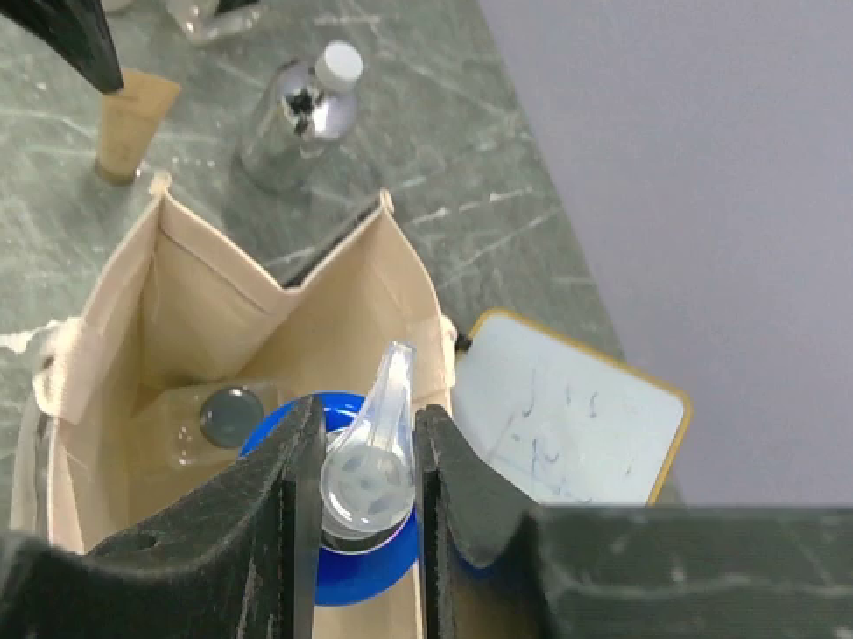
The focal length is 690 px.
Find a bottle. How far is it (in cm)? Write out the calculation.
Pixel: (305, 114)
Edge pixels: (271, 85), (337, 143)
Apparent size = sqrt((337 - 271)^2 + (143 - 85)^2) = 88 px
Real size: about 6.7 cm
Distance = focal length * real size / apparent size = 690 * 6.7 / 88 = 52.5 cm
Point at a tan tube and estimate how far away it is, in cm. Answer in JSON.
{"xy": [133, 111], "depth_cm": 47.4}
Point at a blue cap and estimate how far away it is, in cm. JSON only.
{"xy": [351, 578], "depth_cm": 15.1}
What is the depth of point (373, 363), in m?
0.393
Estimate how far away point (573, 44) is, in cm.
72.0
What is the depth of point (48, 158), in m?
0.545
